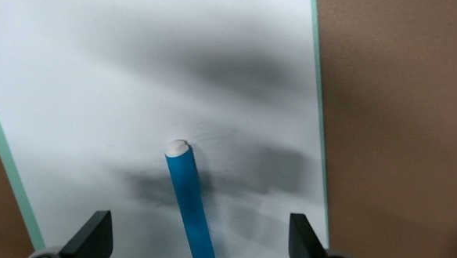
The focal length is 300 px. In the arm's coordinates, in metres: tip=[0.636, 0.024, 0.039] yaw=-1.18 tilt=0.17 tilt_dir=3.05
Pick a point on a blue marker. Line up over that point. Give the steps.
Blue marker: pixel (180, 160)
Spot straight below the gripper: (211, 183)
Gap right in the picture ≈ -0.018 m
Gap up in the picture ≈ 0.022 m
Picture right, in the arm's axes = (cos(yaw), sin(yaw)) = (cos(-1.18), sin(-1.18)) = (0.381, -0.925)
Picture up, in the arm's axes = (-sin(yaw), cos(yaw)) = (0.925, 0.381)
Move = gap right × picture right + gap up × picture up = -0.018 × (0.381, -0.925) + 0.022 × (0.925, 0.381) = (0.013, 0.025) m
Target = tip + move = (0.636, 0.024) + (0.013, 0.025) = (0.649, 0.049) m
Length of the move = √(0.013² + 0.025²) = 0.028 m
Already lined up (within 0.02 m)? 0.028 ≥ 0.02, so no
